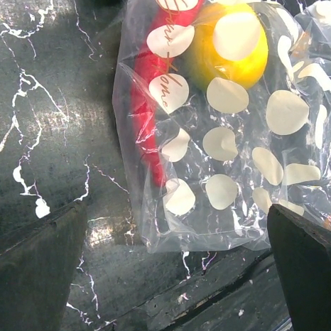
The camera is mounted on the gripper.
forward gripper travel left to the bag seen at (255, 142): 72 mm
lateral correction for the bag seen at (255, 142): right
